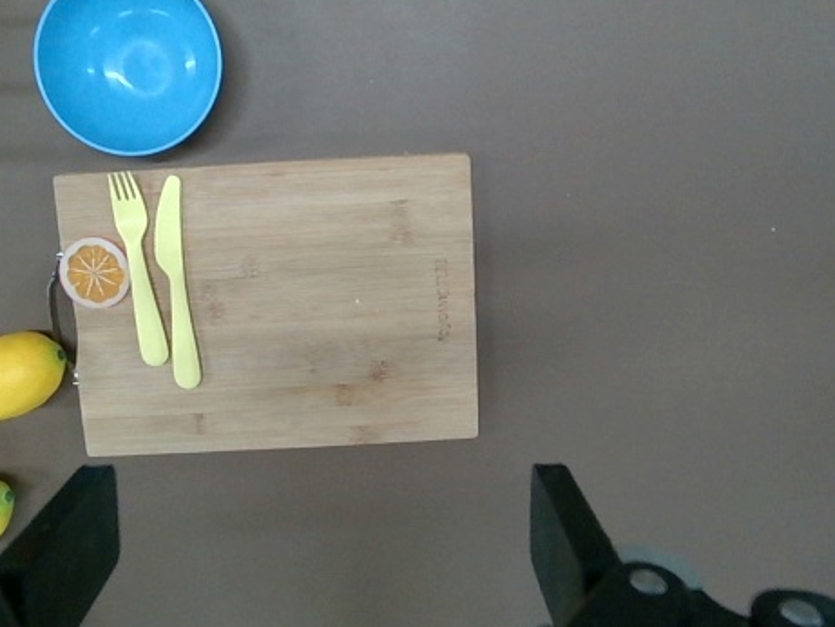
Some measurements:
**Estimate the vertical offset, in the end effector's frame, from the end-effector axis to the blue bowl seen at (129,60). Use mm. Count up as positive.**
147

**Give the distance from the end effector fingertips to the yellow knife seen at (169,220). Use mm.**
420

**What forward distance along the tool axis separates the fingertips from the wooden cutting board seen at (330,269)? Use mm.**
400

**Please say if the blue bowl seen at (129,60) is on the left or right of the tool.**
left

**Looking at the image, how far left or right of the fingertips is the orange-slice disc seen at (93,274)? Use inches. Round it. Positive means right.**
-8

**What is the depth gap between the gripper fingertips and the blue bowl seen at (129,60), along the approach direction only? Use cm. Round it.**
38

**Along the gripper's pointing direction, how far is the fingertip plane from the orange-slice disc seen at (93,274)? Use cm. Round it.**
39

